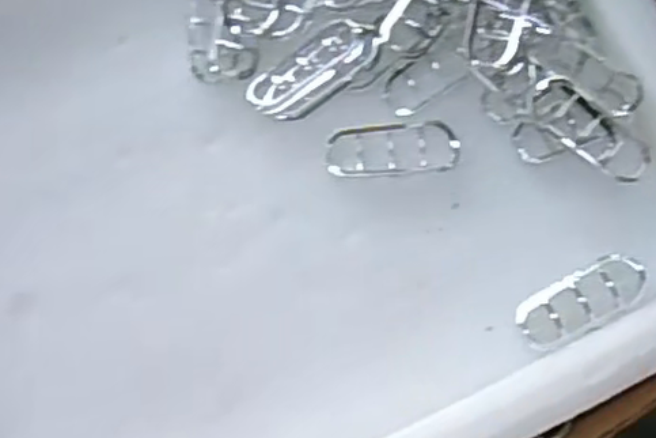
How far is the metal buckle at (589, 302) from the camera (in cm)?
33.9
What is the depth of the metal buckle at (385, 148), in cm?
35.6
